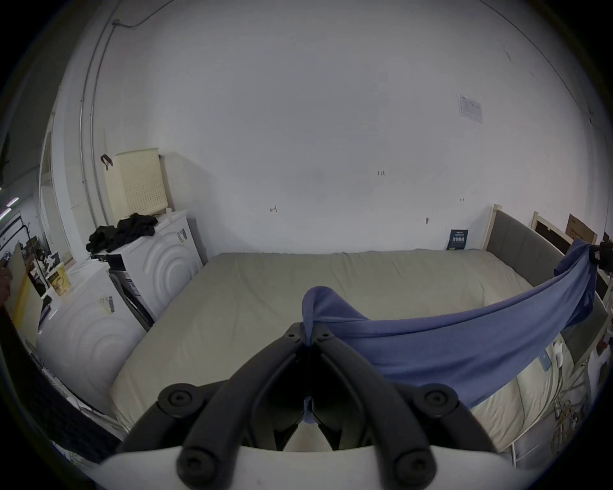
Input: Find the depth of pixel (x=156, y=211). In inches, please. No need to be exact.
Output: About 37 inches.
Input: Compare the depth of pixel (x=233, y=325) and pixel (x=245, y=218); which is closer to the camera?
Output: Pixel (x=233, y=325).
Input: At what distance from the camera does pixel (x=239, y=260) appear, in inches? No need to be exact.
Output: About 42 inches.
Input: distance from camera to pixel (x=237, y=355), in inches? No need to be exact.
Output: About 20 inches.
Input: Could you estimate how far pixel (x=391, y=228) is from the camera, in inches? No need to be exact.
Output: About 41 inches.
